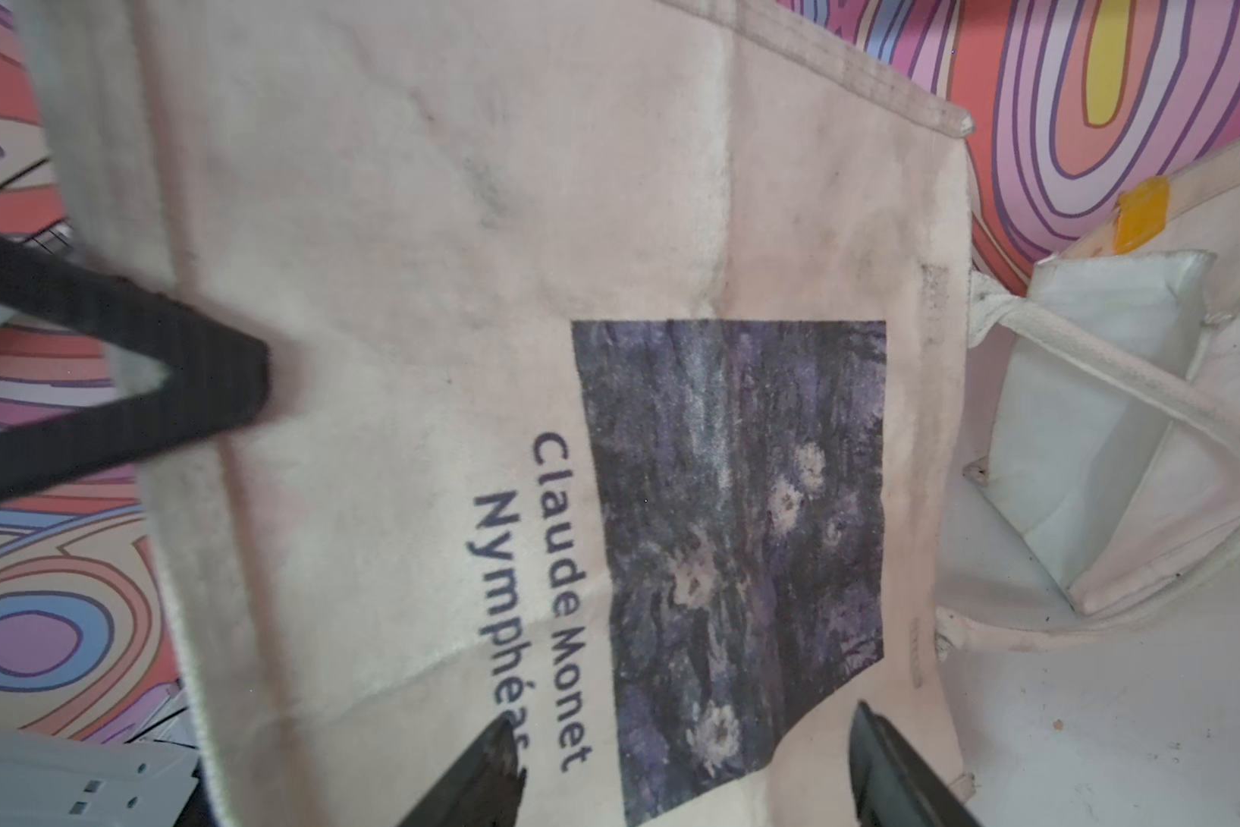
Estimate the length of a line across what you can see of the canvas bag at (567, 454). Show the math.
Real span: about 28.4 cm
Opposite edges: (171, 454), (949, 454)
Apparent span = 949 - 171 = 778 px
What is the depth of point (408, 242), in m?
0.126
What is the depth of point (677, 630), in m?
0.176
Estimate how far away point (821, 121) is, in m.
0.186
